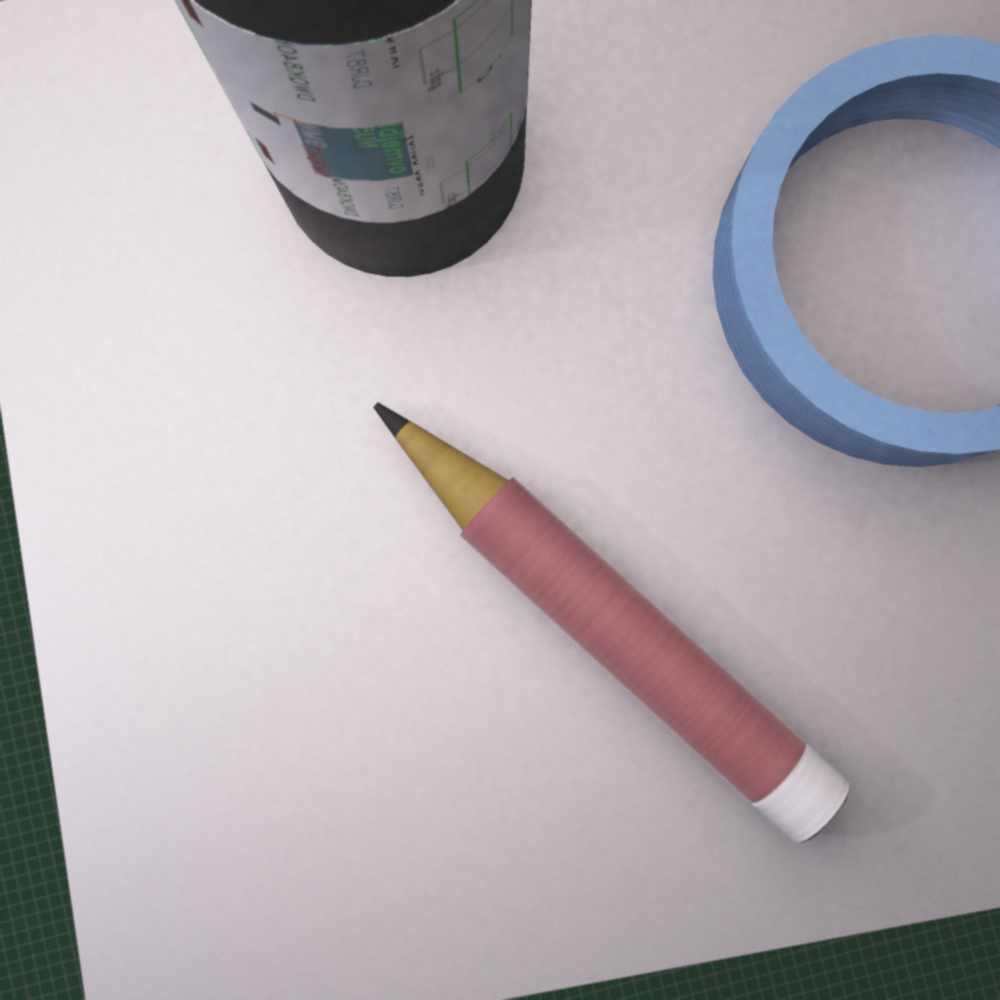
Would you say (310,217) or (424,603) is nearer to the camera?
(310,217)

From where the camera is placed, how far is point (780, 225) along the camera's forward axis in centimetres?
27.8

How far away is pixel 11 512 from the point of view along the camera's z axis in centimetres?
154.5

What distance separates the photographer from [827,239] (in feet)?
0.910

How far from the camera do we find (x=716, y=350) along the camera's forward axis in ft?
0.903

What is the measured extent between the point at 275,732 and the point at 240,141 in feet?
0.464

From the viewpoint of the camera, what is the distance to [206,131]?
0.281 meters

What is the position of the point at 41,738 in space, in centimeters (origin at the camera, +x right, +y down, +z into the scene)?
(-60.1, 31.2, 151.8)

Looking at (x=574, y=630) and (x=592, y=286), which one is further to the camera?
(x=592, y=286)

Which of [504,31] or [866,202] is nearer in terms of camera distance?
[504,31]

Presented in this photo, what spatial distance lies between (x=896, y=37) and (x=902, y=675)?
15.4cm

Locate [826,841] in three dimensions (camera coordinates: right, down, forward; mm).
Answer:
(75, 78, 265)

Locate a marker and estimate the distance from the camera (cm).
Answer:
[630, 637], 25.1 cm

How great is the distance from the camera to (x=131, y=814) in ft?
0.873

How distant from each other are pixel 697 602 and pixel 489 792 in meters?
0.065

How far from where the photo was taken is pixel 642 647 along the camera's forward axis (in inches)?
9.87

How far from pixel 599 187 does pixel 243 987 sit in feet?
0.668

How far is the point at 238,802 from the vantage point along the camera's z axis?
0.266 m
